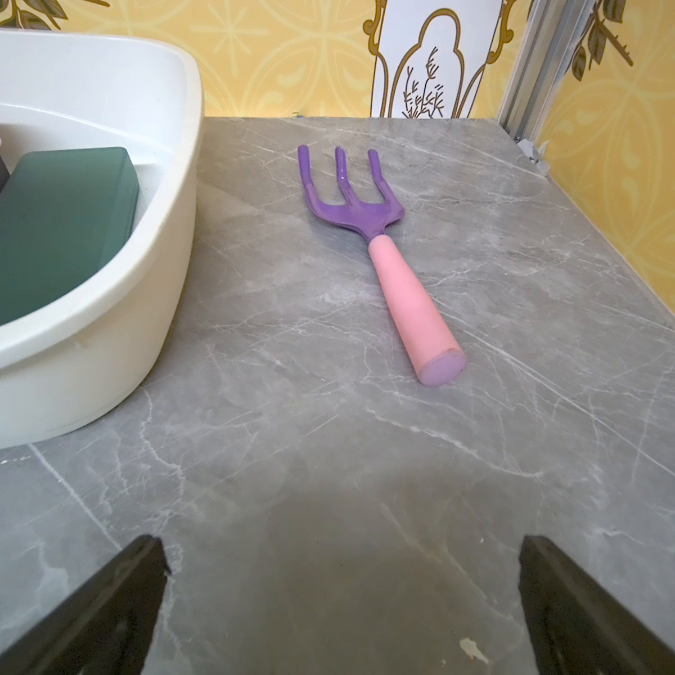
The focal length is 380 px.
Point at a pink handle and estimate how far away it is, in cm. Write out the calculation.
Pixel: (434, 352)
Endpoints: (392, 317), (432, 301)
Span in pixels = sqrt((432 - 392)^2 + (317 - 301)^2) = 43 px
Real span ≈ 2.3 cm
Distance from the camera = focal length * real span / span in pixels = 380 * 2.3 / 43 = 20.3 cm
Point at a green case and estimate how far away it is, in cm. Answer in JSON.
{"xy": [55, 228], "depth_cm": 21.7}
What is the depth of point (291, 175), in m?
0.329
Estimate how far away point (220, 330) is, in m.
0.219
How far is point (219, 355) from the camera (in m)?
0.208
